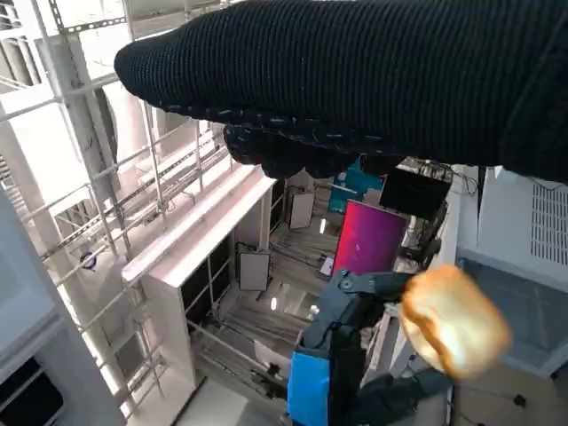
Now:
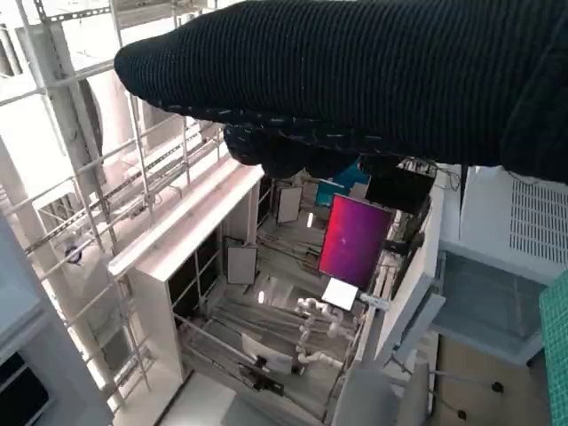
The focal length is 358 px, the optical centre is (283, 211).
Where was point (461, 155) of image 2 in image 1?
on the gripper
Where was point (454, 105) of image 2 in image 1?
on the gripper
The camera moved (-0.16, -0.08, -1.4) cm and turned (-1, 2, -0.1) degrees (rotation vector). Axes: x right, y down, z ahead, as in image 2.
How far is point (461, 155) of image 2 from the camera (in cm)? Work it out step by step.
Same point in image 1: it moves with the camera, so can't triangulate
Depth by eye ≈ 6.5 cm
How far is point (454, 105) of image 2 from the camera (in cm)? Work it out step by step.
Same point in image 1: it moves with the camera, so can't triangulate
Depth by eye ≈ 6.0 cm
